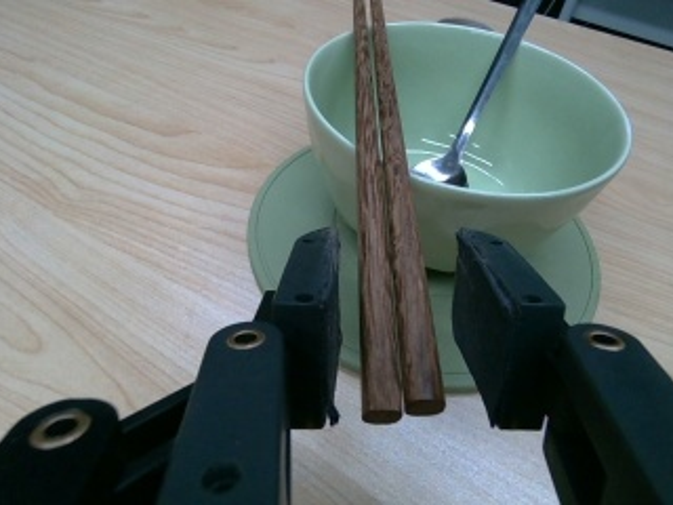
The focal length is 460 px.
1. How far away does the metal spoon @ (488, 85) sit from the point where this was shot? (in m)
The depth is 0.200 meters.
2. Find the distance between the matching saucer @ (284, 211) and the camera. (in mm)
It's 213 millimeters away.
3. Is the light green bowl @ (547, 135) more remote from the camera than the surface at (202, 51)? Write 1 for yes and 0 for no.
0
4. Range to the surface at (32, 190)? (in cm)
The camera is 22.0 centimeters from the surface at (32, 190).
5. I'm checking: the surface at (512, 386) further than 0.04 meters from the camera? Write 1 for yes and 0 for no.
1
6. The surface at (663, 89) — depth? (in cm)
About 33.2 centimeters.
